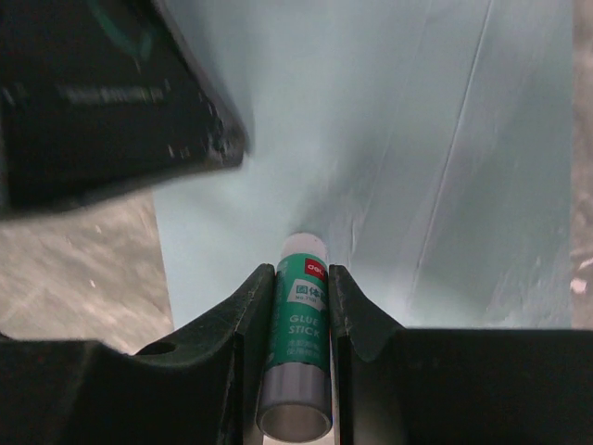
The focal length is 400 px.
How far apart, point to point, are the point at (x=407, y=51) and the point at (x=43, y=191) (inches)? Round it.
~4 inches
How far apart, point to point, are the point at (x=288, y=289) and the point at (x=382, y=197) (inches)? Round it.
~2 inches
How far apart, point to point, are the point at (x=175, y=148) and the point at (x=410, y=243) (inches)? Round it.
~4 inches
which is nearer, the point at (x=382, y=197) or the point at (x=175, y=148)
the point at (x=175, y=148)
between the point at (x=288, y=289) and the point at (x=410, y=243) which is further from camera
the point at (x=410, y=243)
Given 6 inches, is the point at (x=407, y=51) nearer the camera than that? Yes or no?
yes
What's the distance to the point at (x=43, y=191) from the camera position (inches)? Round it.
~3 inches
